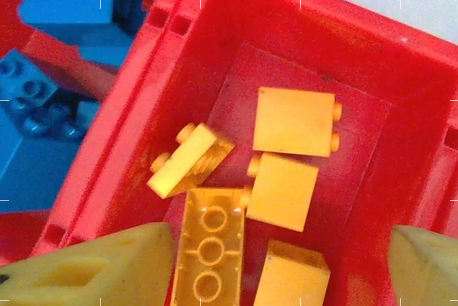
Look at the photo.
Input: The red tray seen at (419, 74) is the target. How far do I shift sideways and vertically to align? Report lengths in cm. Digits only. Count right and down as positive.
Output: (5.9, -2.3)
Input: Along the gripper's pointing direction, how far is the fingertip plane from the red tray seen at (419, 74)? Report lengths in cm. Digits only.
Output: 7.2
